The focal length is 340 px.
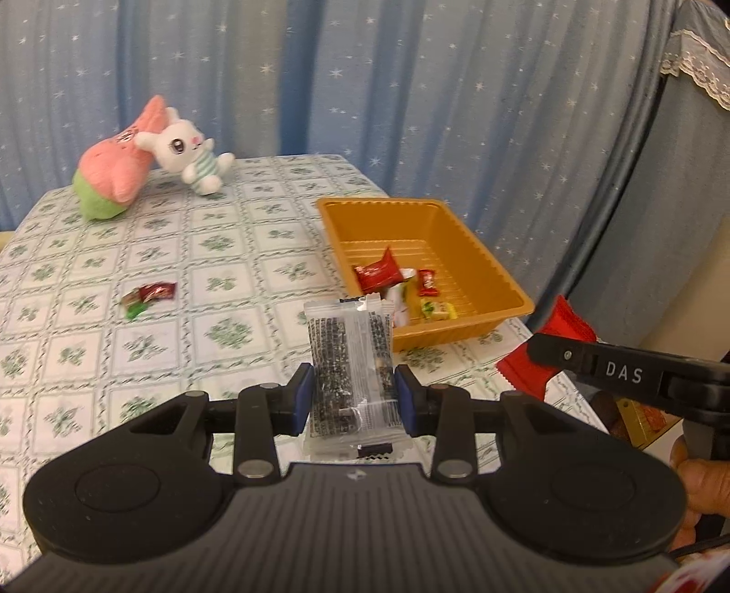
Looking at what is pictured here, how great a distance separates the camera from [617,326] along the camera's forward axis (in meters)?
0.952

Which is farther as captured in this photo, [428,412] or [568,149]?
[568,149]

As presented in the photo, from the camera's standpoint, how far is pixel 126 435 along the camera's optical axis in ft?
0.201

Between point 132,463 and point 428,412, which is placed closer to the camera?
point 132,463

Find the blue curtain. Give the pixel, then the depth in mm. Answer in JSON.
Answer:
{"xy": [411, 82], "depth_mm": 778}

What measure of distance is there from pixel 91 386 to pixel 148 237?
0.271 metres

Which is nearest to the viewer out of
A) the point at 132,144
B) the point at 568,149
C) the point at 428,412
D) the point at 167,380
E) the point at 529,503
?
the point at 529,503

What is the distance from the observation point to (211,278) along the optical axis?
0.417 metres

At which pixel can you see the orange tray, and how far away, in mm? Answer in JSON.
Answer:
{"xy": [497, 283], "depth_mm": 410}

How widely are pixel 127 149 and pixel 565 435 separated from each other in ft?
2.150

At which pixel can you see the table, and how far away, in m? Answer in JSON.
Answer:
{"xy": [183, 256], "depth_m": 0.436}

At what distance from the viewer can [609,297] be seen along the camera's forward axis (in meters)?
0.953

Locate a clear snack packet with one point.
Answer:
(349,365)

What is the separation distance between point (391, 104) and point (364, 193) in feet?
1.203

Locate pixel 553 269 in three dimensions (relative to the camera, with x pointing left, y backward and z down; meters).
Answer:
(-0.767, -1.169, -0.073)

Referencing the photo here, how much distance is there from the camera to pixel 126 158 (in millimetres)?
448

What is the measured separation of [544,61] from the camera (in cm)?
74.6

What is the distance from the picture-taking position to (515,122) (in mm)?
902

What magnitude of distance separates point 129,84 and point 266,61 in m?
0.435

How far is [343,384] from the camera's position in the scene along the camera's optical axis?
14.2 centimetres

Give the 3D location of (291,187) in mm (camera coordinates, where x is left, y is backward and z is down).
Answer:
(128, -646, -200)
